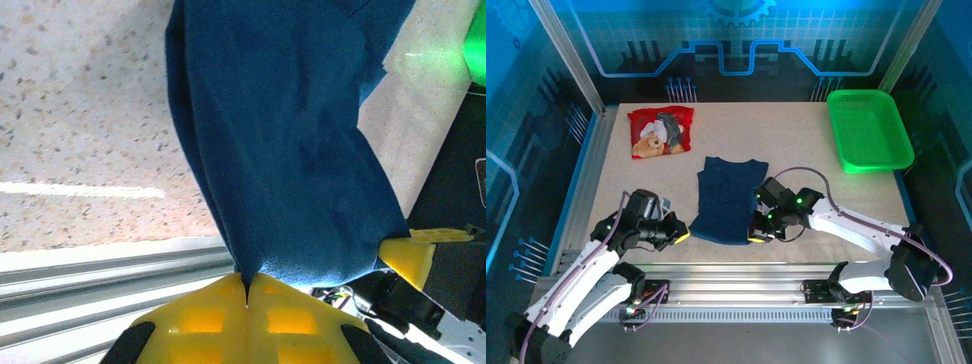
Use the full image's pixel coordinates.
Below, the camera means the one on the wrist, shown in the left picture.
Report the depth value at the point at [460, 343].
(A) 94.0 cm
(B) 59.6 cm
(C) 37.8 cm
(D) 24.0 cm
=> (C) 37.8 cm
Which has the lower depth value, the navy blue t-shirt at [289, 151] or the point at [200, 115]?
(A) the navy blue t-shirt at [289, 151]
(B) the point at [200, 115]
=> (B) the point at [200, 115]
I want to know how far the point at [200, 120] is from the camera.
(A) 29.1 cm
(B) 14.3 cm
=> (B) 14.3 cm
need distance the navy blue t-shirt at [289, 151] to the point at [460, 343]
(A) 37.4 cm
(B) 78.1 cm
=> (A) 37.4 cm
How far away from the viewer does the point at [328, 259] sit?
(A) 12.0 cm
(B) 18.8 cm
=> (B) 18.8 cm
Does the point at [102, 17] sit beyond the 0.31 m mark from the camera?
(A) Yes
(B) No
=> (B) No
